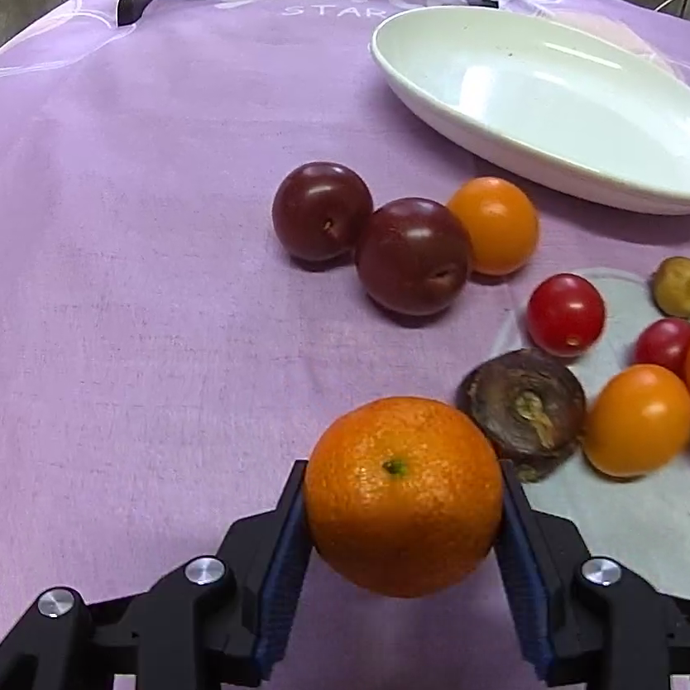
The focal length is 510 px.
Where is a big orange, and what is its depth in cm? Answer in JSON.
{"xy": [401, 483], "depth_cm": 9.4}
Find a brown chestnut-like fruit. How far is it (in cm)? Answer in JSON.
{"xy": [410, 255], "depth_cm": 16.4}
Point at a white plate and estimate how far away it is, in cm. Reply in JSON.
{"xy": [548, 102], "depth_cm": 30.1}
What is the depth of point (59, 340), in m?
0.159
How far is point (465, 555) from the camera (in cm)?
9.5
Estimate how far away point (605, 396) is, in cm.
14.9
